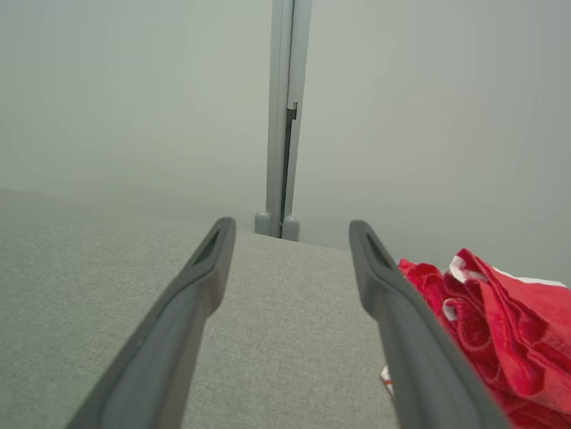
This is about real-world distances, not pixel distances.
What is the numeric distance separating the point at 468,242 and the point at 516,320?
468mm

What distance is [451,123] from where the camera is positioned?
0.526 m

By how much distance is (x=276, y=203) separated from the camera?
70.2cm

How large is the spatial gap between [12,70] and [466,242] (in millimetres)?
1157

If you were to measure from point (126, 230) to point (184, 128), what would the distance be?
34.3 cm

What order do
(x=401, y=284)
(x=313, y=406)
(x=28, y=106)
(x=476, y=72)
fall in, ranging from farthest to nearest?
1. (x=28, y=106)
2. (x=476, y=72)
3. (x=313, y=406)
4. (x=401, y=284)

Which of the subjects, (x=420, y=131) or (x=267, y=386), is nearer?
(x=267, y=386)

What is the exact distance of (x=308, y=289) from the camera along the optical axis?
32.4 cm

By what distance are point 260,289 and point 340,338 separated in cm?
9.8

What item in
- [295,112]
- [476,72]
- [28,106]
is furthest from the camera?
[28,106]

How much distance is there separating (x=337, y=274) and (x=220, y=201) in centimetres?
45.5

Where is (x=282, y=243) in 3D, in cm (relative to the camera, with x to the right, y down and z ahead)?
(-0.4, 4.0, 41.5)

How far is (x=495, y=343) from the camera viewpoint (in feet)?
0.651

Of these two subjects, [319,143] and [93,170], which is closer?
[319,143]

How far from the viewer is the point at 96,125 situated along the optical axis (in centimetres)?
72.9

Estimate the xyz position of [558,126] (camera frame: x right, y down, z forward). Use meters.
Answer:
(0.478, -0.153, 0.481)

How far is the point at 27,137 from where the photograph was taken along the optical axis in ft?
2.654

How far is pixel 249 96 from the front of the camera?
596 mm

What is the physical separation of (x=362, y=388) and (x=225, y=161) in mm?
558

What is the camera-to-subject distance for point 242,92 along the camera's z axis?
597 millimetres

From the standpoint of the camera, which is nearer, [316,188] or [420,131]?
[420,131]

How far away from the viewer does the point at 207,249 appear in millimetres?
93

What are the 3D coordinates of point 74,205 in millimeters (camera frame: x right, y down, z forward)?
(-332, -15, 466)
